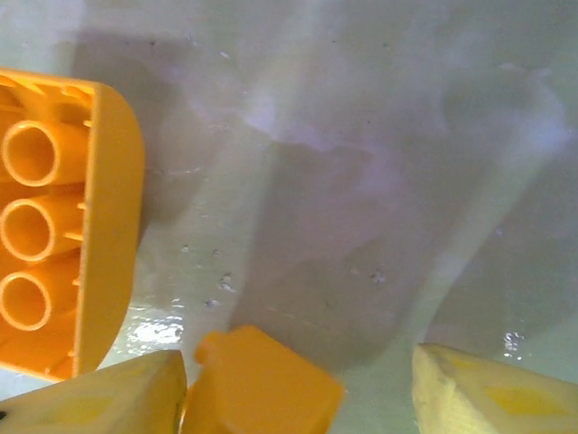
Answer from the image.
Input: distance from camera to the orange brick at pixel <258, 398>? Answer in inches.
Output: Around 3.0in.
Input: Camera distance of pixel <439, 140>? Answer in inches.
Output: Maybe 3.3in.
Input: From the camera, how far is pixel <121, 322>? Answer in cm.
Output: Depth: 9.9cm.
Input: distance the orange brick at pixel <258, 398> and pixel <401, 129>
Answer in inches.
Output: approx 2.5in
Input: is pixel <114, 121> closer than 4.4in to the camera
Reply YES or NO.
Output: YES
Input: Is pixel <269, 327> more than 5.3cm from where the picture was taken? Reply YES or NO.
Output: YES
